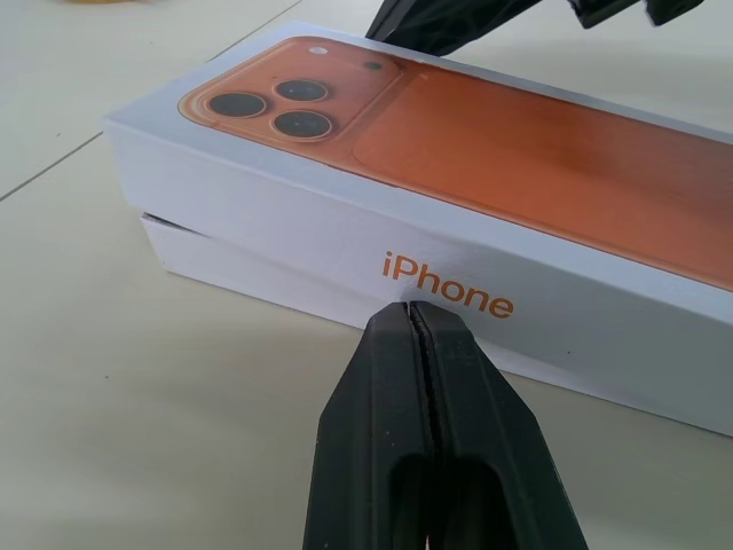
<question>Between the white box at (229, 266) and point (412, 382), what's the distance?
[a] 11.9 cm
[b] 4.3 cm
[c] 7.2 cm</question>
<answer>[c] 7.2 cm</answer>
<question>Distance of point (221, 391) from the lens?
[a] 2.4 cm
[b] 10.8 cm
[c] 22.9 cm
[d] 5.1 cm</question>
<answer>[b] 10.8 cm</answer>
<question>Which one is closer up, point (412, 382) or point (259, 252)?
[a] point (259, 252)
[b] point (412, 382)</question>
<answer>[b] point (412, 382)</answer>
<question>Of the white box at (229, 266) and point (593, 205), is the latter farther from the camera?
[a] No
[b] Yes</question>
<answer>[a] No</answer>
